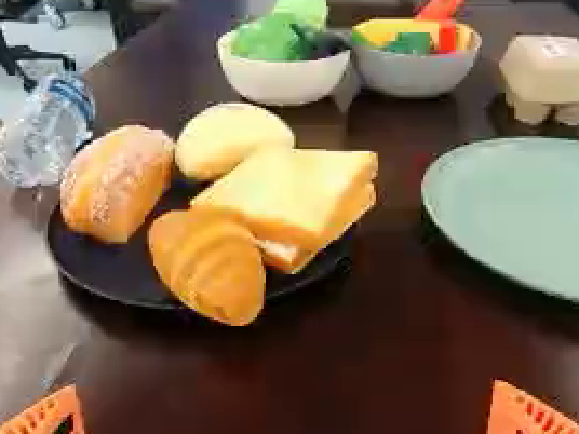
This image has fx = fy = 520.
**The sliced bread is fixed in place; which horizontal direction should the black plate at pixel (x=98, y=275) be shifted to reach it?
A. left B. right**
B.

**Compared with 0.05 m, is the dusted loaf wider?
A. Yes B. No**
A.

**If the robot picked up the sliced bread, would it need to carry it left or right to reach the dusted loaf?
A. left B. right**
A.

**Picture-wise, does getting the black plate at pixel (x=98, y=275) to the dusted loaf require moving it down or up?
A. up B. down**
A.

